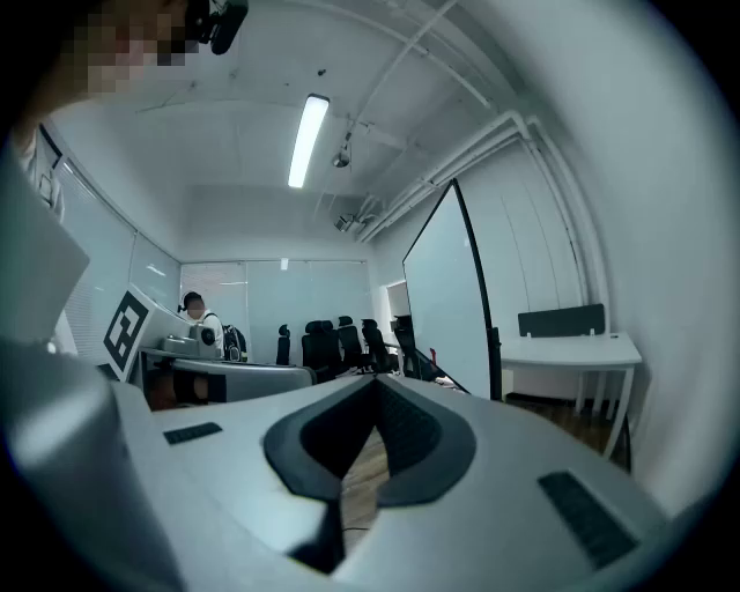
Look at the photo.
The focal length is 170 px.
Need the farther of point <278, 208> and the whiteboard at <445, 302> from the camera. point <278, 208>
Camera-to-point <468, 155> range, in metres? A rough figure will do. 1.5
Depth reading at point <317, 152>, in metres? A rough figure will do. 2.2
Point <261, 305> and point <361, 137>: which is further from the camera? point <261, 305>
